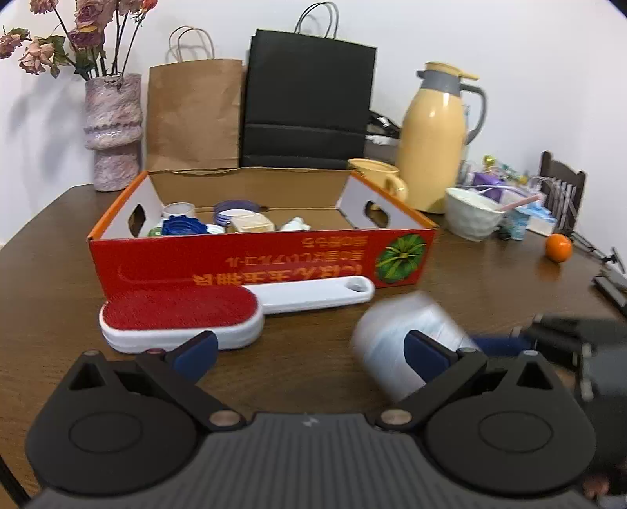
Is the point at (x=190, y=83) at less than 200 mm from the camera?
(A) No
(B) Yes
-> A
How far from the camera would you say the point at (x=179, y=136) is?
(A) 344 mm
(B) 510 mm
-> B
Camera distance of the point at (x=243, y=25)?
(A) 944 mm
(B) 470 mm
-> B
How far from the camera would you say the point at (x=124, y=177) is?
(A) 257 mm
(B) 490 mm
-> B
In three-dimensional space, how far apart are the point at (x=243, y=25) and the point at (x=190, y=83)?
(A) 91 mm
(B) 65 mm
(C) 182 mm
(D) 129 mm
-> C
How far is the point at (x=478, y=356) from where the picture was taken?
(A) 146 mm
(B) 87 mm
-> B
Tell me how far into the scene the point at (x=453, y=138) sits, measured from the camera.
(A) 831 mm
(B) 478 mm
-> B
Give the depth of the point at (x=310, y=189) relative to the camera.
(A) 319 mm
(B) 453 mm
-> B
